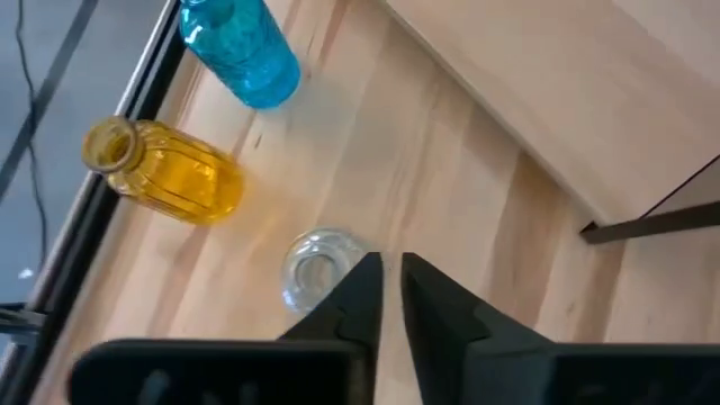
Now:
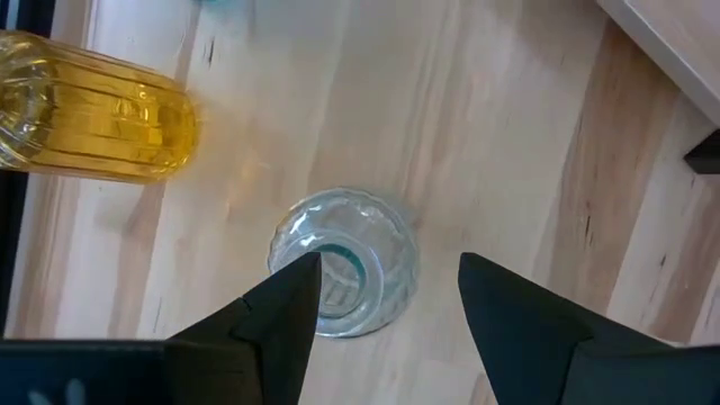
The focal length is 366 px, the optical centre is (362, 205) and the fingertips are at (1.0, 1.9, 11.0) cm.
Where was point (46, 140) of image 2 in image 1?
[158, 182]
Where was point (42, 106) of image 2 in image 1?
[160, 162]
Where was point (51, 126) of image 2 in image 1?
[162, 174]
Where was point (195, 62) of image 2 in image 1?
[246, 146]
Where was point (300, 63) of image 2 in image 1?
[318, 153]
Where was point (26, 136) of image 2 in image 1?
[149, 178]
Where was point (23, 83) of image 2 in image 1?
[154, 149]
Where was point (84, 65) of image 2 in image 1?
[185, 141]
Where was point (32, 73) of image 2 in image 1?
[159, 144]
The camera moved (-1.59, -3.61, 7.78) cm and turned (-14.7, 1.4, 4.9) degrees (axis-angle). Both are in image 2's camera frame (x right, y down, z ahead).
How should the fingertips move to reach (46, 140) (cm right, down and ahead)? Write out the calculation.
Match in image 1: (158, 182)
Lens distortion: small
Corrected for the turn = (158, 182) rotated by (14.7, -1.4, -4.9) degrees = (131, 103)
Parallax in x = 131 - 46 = 85 px
Pixels from centre = 131 - 362 = -231 px
Depth = (focal length × move right - pixels from centre × move ahead) / parallax = (366 × (-1.59) - (-231) × 7.78) / 85 = (-581.94 - (-1797.18)) / 85 = 1215.24 / 85 = 14.3 cm
Right of the camera ≈ -12.5 cm
Down from the camera ≈ -2.6 cm
From the fingertips = (right, down, depth) - fingertips = (-12.5, -2.6, 14.3) - (1.0, 1.9, 11.0) = (-13.5, -4.5, 3.3) cm
Is that point where the fingertips would close? no
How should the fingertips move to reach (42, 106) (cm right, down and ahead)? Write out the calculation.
Match in image 1: (160, 162)
Lens distortion: small
Corrected for the turn = (160, 162) rotated by (14.7, -1.4, -4.9) degrees = (128, 80)
Parallax in x = 128 - 42 = 86 px
Pixels from centre = 128 - 362 = -234 px
Depth = (focal length × move right - pixels from centre × move ahead) / parallax = (366 × (-1.59) - (-234) × 7.78) / 86 = (-581.94 - (-1820.52)) / 86 = 1238.58 / 86 = 14.4 cm
Right of the camera ≈ -12.8 cm
Down from the camera ≈ -4.0 cm
From the fingertips = (right, down, depth) - fingertips = (-12.8, -4.0, 14.4) - (1.0, 1.9, 11.0) = (-13.8, -5.9, 3.4) cm
Is that point where the fingertips would close? no
